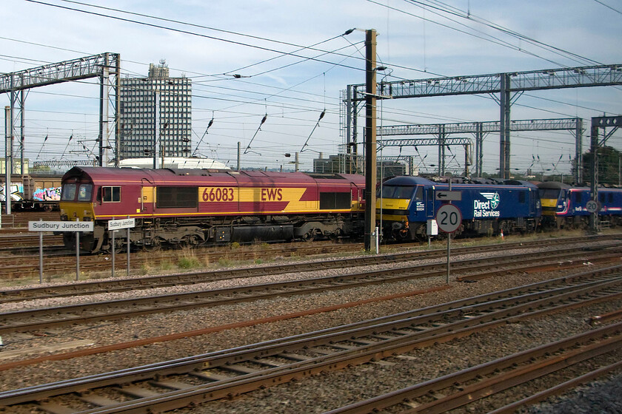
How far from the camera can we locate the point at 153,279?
47.9 ft

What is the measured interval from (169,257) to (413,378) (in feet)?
46.4

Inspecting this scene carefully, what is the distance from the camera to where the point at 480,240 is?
28.8 m

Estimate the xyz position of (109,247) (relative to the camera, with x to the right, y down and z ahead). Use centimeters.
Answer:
(-753, 151, 2039)

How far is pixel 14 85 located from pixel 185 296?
3307 centimetres

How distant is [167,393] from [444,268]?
1297cm

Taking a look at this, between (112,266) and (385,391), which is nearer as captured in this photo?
(385,391)

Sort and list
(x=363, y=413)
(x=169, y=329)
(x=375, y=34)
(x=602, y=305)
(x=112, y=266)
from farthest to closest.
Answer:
(x=375, y=34)
(x=112, y=266)
(x=602, y=305)
(x=169, y=329)
(x=363, y=413)

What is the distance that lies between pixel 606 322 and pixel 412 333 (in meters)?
4.32

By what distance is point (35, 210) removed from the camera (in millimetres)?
44875

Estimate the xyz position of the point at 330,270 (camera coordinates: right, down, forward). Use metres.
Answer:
(0.61, 2.00, 17.08)

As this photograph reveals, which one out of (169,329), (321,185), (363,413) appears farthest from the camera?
(321,185)

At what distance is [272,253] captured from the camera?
72.5 ft

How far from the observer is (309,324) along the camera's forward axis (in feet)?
33.5

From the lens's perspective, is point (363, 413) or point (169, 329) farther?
point (169, 329)

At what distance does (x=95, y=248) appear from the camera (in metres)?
20.1

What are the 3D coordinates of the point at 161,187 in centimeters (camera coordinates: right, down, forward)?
(-589, -77, 2144)

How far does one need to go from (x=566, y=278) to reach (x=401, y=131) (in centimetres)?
4123

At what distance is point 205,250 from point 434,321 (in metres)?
13.2

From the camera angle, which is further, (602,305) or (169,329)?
(602,305)

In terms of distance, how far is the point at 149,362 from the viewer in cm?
791

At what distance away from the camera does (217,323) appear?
33.9ft

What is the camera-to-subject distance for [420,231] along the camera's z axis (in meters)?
26.5
